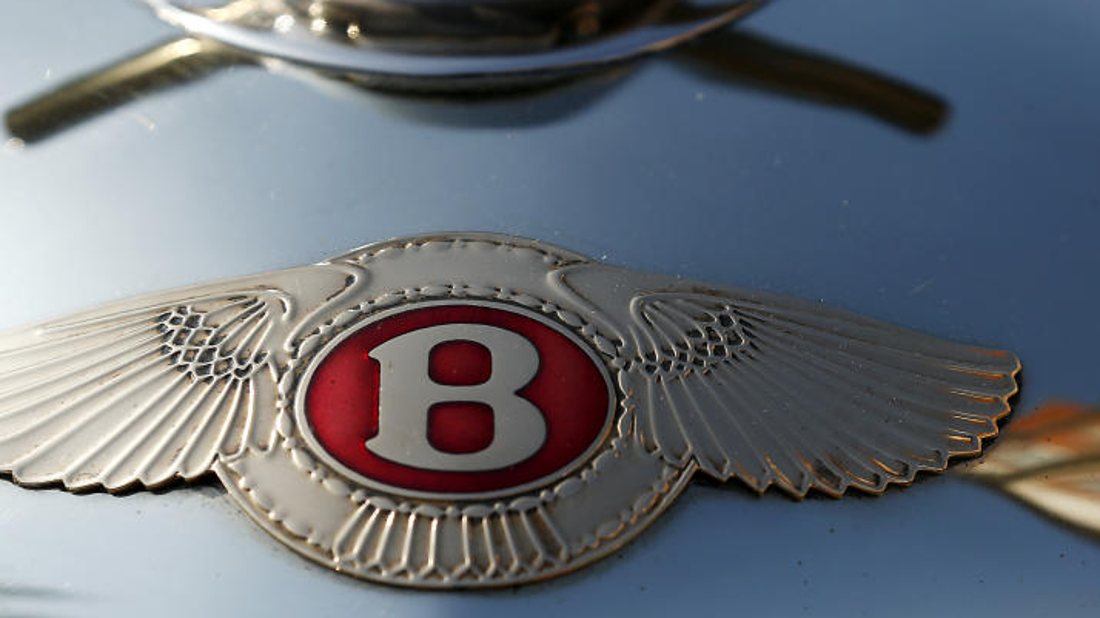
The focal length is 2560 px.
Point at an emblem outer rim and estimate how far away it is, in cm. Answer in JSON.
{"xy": [456, 497], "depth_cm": 19.3}
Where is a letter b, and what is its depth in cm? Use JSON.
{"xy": [429, 393], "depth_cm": 19.7}
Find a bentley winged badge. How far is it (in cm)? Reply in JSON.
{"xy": [462, 404], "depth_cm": 19.6}
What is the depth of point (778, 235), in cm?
21.4
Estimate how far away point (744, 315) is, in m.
0.207
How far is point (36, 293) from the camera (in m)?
0.212
